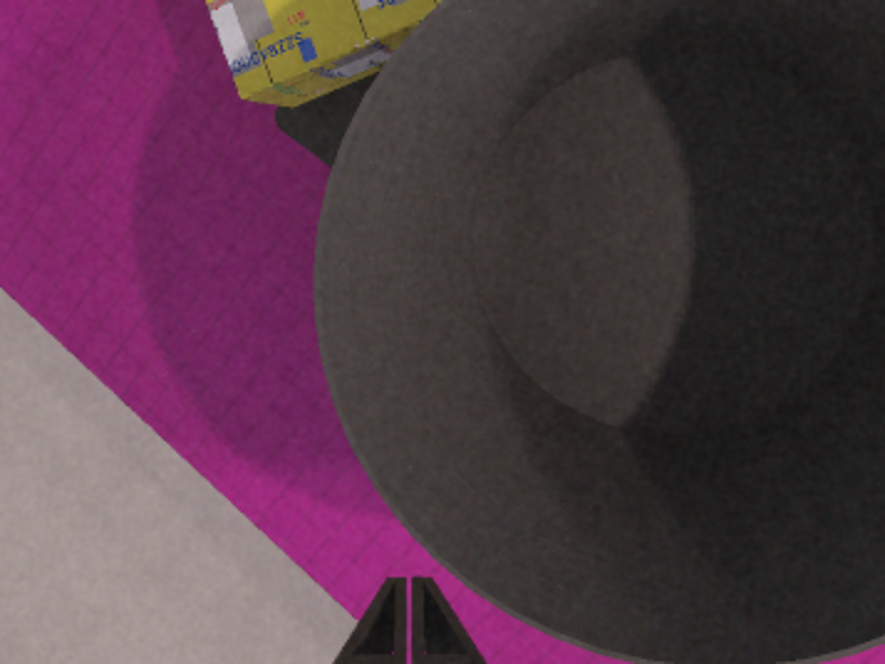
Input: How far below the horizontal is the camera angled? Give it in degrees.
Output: 73
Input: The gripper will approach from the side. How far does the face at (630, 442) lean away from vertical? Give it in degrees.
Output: 12
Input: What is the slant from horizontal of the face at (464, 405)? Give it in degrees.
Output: 83
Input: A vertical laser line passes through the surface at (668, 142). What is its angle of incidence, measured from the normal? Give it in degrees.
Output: 0
